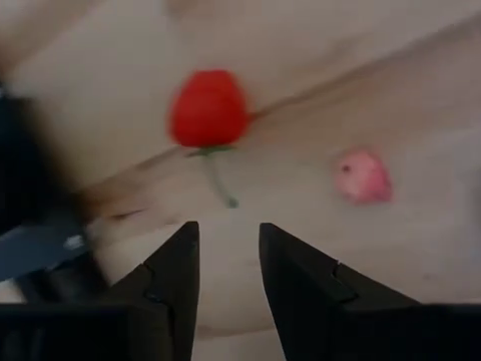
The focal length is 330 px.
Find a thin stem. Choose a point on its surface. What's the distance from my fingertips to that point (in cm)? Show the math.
Where the fingertips would meet: pixel (229, 240), depth ≈ 11.0 cm
Thin stem: pixel (218, 183), depth ≈ 19.9 cm
Ahead = object depth - fingertip depth = 19.9 - 11.0 = 8.9 cm
Right of the fingertips ≈ 0.2 cm
Down from the fingertips ≈ -1.9 cm
Total distance = √(ahead² + right² + down²) = √(8.9² + 0.2² + (-1.9)²) = 9.1 cm
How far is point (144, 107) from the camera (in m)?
0.198
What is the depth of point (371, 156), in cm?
15.5
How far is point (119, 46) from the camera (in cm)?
19.0
